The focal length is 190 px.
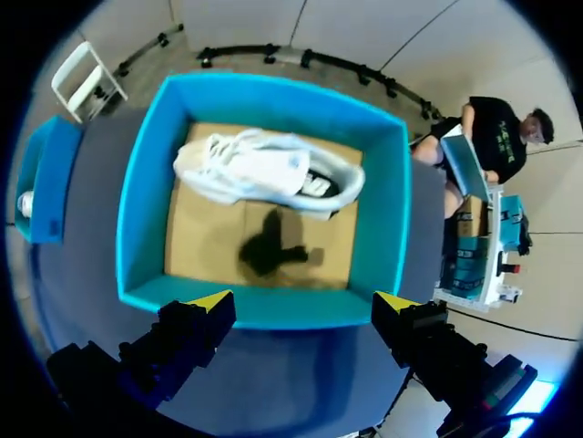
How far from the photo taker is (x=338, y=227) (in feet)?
1.179

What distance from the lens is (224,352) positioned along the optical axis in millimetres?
299

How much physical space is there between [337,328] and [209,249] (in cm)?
30.0

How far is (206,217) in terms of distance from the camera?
11.74 inches

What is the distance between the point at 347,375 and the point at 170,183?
578mm

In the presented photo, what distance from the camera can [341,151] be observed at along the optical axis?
0.362 meters

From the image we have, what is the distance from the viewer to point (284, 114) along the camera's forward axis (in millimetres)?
272

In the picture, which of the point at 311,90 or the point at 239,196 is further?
the point at 239,196

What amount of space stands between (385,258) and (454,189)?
37.68 inches

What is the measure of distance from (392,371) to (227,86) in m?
0.771

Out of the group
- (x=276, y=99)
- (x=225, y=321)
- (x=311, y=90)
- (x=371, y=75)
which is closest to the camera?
(x=225, y=321)

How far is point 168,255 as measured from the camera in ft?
0.910

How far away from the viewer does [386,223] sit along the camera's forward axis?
278 millimetres

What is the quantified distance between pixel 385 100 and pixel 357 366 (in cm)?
189.9

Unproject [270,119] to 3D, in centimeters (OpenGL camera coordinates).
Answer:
(-5.7, 17.9, -28.7)

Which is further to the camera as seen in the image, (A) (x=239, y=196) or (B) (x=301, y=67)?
(B) (x=301, y=67)

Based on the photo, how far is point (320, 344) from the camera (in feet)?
1.152

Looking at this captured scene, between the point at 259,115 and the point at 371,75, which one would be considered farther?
the point at 371,75

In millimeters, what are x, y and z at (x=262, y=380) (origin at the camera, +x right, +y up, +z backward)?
(-91, -345, -315)

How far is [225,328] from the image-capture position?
0.315 ft

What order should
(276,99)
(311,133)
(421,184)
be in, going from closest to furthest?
(276,99), (311,133), (421,184)

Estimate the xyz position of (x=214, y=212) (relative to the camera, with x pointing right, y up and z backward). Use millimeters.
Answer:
(-153, 21, -302)

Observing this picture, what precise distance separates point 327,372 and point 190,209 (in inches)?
18.07
